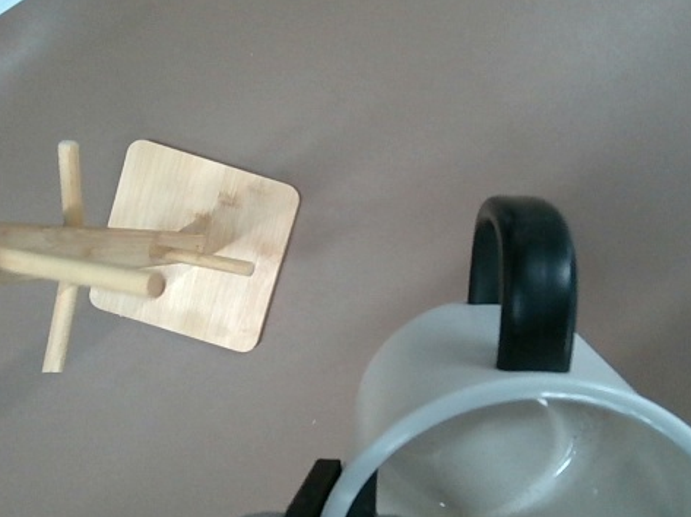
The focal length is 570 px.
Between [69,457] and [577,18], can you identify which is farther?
[69,457]

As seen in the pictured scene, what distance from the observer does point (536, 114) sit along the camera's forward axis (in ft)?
1.71

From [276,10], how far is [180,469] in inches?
17.29

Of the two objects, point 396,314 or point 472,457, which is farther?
point 396,314

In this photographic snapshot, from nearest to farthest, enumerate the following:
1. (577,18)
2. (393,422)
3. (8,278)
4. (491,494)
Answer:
(393,422), (491,494), (8,278), (577,18)

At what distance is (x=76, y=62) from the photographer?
1.760ft

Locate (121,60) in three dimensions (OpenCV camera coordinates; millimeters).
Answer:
(-202, -179, 535)

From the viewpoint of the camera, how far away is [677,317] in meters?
0.52

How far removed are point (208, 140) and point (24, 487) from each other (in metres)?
0.38

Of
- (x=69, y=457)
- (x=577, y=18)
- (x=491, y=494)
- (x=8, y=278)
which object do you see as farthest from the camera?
(x=69, y=457)

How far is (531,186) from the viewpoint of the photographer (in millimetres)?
522

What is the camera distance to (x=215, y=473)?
54.3cm

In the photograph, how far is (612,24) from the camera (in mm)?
514

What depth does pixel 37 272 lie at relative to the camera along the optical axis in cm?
22.8

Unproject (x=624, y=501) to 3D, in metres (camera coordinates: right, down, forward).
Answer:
(0.083, 0.073, 0.160)

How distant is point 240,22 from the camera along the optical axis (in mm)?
529

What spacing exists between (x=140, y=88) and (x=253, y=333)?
0.808 ft

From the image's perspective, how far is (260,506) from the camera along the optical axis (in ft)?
1.78

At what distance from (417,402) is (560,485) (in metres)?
0.10

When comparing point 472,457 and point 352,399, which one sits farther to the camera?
point 352,399

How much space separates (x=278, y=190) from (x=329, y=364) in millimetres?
169

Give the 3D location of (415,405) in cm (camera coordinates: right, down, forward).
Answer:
(1.5, 3.2, 11.9)

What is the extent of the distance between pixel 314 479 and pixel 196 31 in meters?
0.48
